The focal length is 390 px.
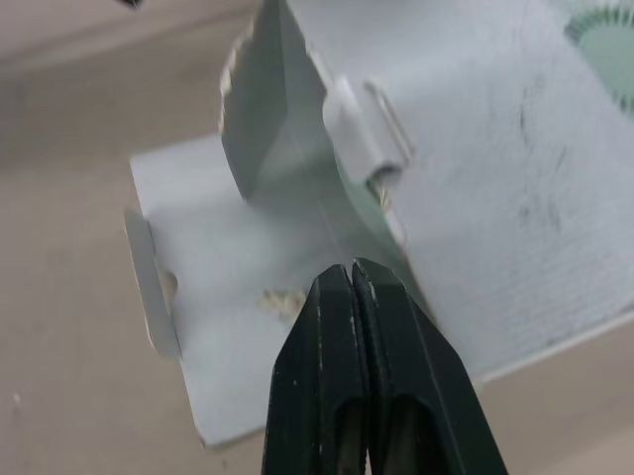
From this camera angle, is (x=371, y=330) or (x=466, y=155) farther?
(x=466, y=155)

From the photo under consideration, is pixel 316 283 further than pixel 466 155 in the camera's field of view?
No

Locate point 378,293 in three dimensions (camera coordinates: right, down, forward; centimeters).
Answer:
(1.2, 1.0, 7.4)

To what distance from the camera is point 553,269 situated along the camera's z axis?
9.7 cm

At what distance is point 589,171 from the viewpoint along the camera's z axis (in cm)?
10.5

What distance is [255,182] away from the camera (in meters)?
0.195

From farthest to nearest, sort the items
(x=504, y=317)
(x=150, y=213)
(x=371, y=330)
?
1. (x=150, y=213)
2. (x=504, y=317)
3. (x=371, y=330)

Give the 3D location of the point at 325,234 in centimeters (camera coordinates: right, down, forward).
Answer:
(0.4, -0.3, 18.8)

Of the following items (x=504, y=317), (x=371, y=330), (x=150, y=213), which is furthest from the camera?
(x=150, y=213)

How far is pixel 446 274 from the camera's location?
9.6cm

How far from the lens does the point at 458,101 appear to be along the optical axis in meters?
0.111

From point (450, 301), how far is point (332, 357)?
1.68 inches

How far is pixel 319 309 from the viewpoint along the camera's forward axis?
0.073 meters

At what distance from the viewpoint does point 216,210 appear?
0.641 feet

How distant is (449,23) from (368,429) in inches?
4.64

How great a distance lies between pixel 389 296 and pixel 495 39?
0.094 metres

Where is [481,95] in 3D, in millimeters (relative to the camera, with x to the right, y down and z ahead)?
(47, -42, 111)

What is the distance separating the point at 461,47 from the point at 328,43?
0.040m

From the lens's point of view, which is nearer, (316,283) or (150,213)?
(316,283)

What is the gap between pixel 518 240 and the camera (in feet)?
0.325

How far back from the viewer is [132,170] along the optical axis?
21.1 cm

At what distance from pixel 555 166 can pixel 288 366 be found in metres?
0.090
